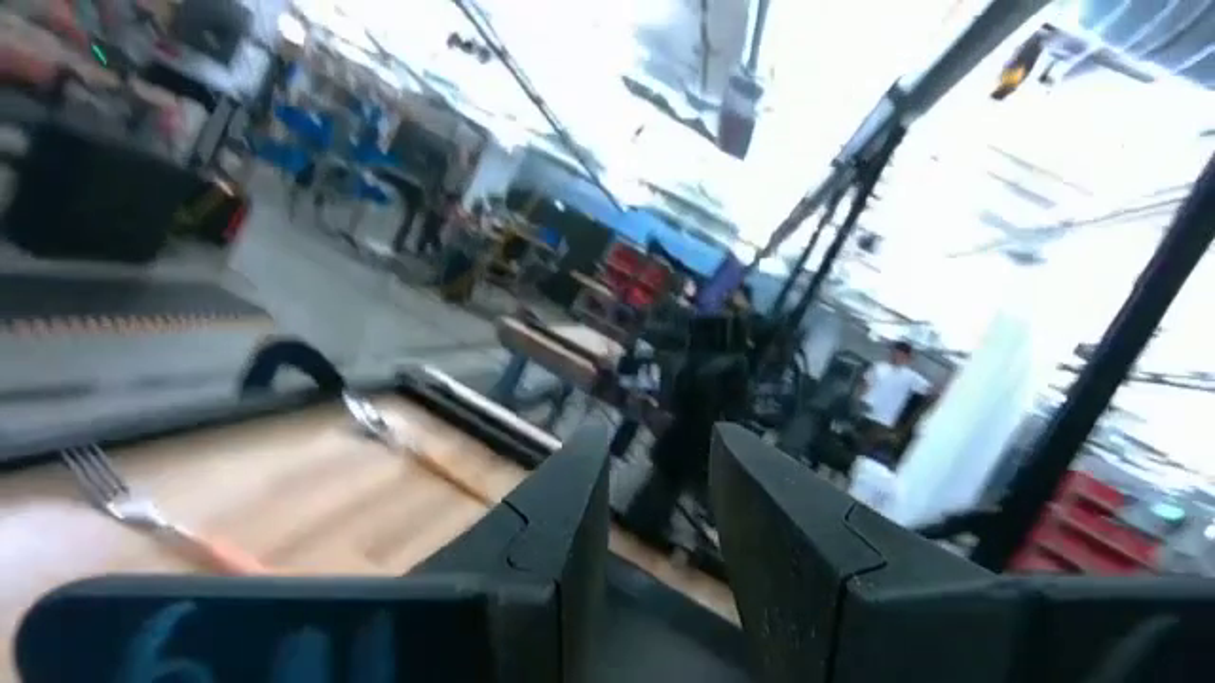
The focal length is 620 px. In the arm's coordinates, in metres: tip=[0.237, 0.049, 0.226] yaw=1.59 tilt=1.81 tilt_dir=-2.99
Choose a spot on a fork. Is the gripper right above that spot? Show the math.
Fork: pixel (114, 498)
Going straight down, the gripper lands: below the image
Offset right in the image ≈ -0.244 m
Offset up in the image ≈ 0.260 m
Image right, in the arm's axes = (cos(yaw), sin(yaw)) = (cos(1.59), sin(1.59)) = (-0.019, 1.000)
Image up, in the arm's axes = (-sin(yaw), cos(yaw)) = (-1.000, -0.019)
Move = offset right · image right + offset up · image up = -0.244 · (-0.019, 1.000) + 0.260 · (-1.000, -0.019) = (-0.255, -0.249) m
New position = tip + move = (0.237, 0.049) + (-0.255, -0.249) = (-0.018, -0.200) m
Distance to move = √((-0.255)² + (-0.249)²) = 0.356 m
Lined up (within 0.02 m)? 0.356 ≥ 0.02, so no
